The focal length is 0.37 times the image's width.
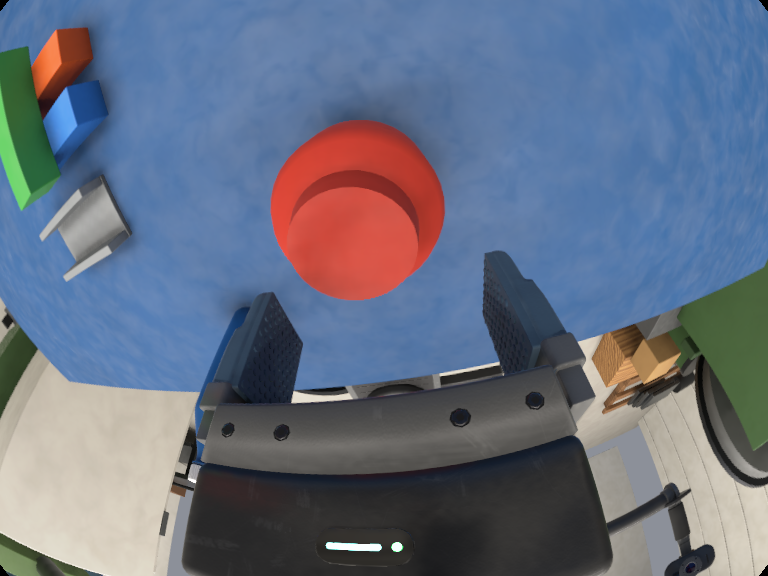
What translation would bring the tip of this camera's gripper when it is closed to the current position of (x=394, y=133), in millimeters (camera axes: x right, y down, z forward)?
(7, -97, 17)

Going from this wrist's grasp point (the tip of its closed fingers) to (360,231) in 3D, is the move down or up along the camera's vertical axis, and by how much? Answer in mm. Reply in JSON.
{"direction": "up", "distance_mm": 34}

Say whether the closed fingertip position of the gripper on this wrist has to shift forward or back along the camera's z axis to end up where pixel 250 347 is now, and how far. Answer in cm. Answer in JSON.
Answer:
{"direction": "back", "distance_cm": 3.3}

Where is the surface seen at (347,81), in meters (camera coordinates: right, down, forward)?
(-0.029, -0.167, 0.187)

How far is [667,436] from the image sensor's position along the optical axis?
3.129 meters

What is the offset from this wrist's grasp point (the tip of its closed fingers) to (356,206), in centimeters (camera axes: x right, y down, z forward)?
(-1.2, -4.4, -0.6)

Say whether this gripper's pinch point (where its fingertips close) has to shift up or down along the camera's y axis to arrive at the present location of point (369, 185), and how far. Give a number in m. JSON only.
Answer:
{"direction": "up", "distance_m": 0.054}

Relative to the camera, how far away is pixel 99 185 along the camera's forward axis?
0.198m

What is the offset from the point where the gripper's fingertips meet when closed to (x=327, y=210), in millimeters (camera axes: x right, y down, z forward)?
(-25, -43, -5)

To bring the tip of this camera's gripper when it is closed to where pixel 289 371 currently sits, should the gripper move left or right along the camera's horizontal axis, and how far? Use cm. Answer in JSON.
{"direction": "left", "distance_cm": 4.4}

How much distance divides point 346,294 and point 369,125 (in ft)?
0.330

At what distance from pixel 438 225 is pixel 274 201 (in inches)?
3.78

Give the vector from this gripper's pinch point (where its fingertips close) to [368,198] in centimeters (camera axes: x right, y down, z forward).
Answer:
(-0.6, -4.7, -0.8)

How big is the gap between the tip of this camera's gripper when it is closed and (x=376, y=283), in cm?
2.5

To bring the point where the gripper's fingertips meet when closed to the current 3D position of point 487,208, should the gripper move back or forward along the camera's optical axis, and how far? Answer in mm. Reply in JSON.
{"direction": "forward", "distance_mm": 131}

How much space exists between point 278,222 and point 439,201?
93 mm

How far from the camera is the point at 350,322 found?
1.170ft

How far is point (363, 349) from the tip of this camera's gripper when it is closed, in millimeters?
273

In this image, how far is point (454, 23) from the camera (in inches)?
6.04

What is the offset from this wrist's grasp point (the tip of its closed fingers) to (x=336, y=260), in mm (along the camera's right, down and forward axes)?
(-24, -21, 12)
